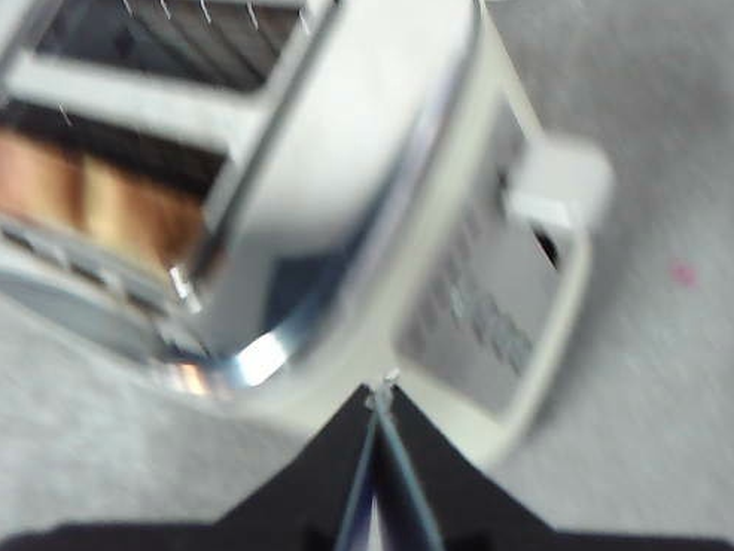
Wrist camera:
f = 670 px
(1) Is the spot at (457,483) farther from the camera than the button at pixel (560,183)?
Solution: no
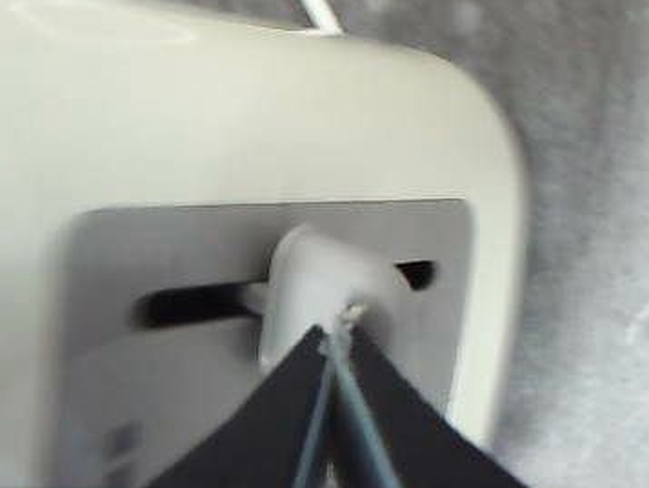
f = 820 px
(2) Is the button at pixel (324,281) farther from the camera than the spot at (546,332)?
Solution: no
